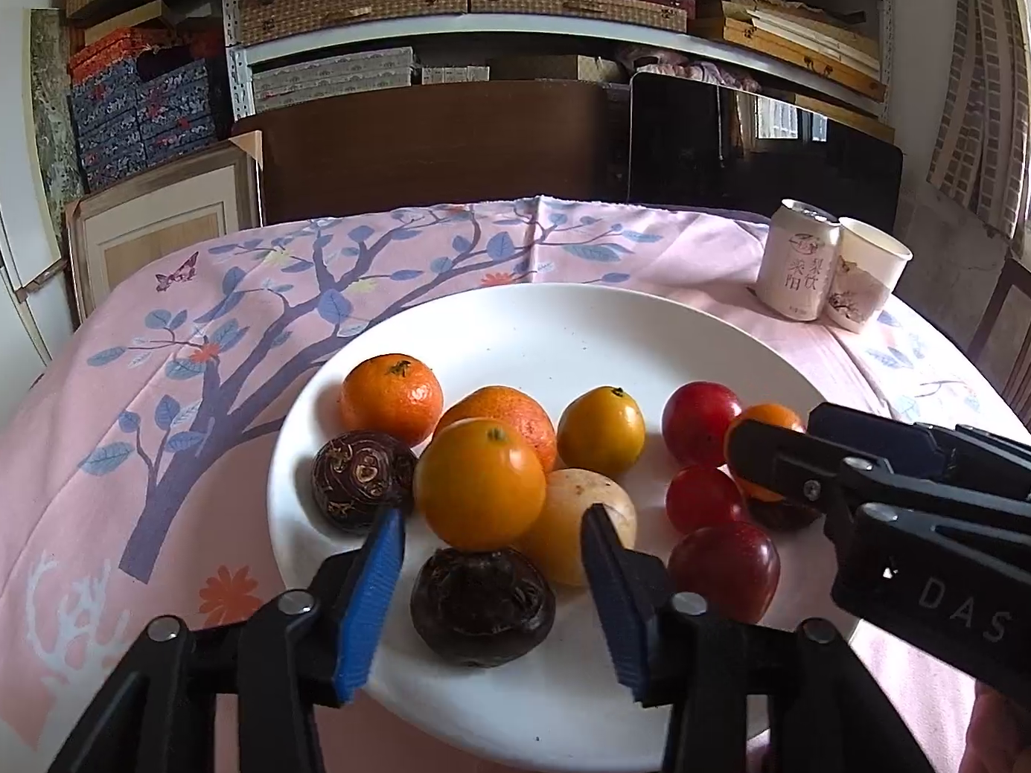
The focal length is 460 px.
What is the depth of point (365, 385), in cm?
18.5
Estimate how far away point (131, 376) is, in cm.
26.2
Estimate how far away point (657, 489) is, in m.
0.187
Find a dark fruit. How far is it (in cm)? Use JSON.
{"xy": [479, 607], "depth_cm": 12.1}
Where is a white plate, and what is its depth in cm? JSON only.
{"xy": [553, 711], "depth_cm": 11.3}
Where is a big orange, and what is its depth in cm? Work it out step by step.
Location: (479, 479)
Edge pixels: (433, 438), (523, 532)
Size in the image = sqrt((523 - 433)^2 + (532 - 438)^2) = 130 px
True size: about 3.8 cm
Depth = focal length * true size / size in the image = 460 * 3.8 / 130 = 13.4 cm
